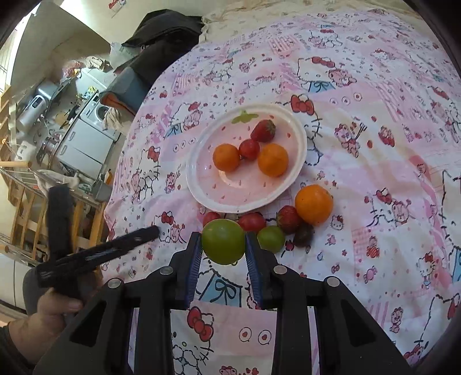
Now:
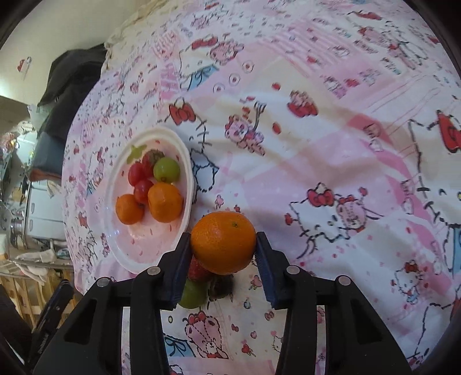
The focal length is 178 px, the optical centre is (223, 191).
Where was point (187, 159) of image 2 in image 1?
[304, 138]
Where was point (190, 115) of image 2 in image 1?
[309, 110]
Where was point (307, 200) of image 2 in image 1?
[376, 195]
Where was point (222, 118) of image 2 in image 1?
[334, 123]
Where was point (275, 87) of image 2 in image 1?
[373, 119]
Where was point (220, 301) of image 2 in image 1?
[295, 251]
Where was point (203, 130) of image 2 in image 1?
[317, 125]
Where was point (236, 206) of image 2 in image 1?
[334, 181]
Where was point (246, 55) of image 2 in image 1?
[358, 88]
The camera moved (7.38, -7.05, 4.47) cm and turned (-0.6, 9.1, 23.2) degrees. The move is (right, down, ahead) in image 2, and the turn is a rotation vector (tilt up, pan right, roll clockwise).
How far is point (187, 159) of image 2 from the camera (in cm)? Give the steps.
Same point in image 1: (304, 138)
Lens distortion: too large to triangulate
Depth ≈ 17.9 cm
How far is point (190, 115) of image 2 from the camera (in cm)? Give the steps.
Same point in image 1: (309, 110)
Lens distortion: too large to triangulate
Depth ≈ 19.6 cm
